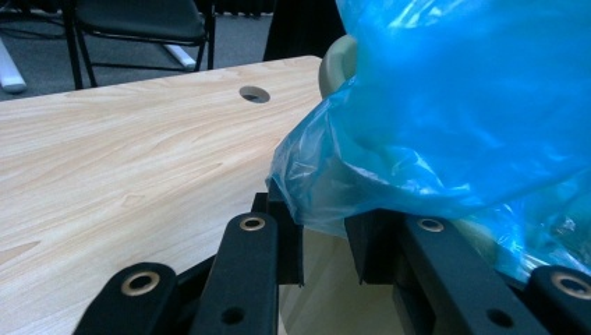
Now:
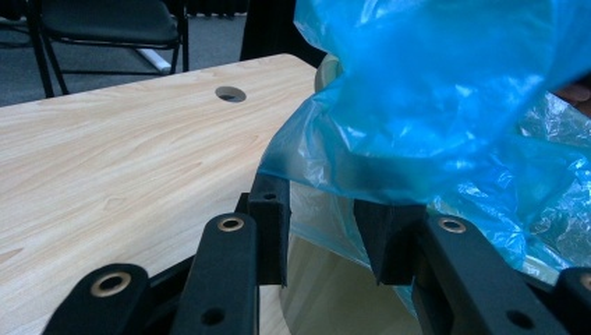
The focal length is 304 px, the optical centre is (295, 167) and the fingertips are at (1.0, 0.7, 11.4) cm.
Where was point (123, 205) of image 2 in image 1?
[141, 203]
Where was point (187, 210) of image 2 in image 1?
[205, 210]
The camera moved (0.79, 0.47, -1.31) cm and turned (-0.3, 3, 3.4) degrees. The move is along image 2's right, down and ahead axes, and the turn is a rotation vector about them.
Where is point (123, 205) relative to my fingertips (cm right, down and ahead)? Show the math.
Match in image 1: (141, 203)
Lens distortion: small
Without the rotation = (141, 203) rotated by (0.3, -3, -3.4) degrees = (123, 212)
Shift in y = 212 - 205 = 7 px, too small to triangulate
Depth by eye: about 29.0 cm
Right of the camera: about -16.6 cm
Down from the camera: about 3.7 cm
From the fingertips = (right, down, depth) - fingertips = (-16.6, 3.7, 29.0) - (1.0, 0.7, 11.4) = (-17.6, 3.0, 17.6) cm
Between the fingers? no
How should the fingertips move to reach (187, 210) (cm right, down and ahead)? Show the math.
Match in image 1: (205, 210)
Lens distortion: small
Without the rotation = (205, 210) rotated by (0.3, -3, -3.4) degrees = (190, 215)
Shift in y = 215 - 210 = 5 px, too small to triangulate
Depth by eye: about 30.7 cm
Right of the camera = (x - centre x) * depth / focal length = (187 - 295) * 30.7 / 304 = -10.9 cm
Down from the camera = (y - centre y) * depth / focal length = (210 - 167) * 30.7 / 304 = 4.3 cm
From the fingertips = (right, down, depth) - fingertips = (-10.9, 4.3, 30.7) - (1.0, 0.7, 11.4) = (-11.9, 3.6, 19.3) cm
Between the fingers? no
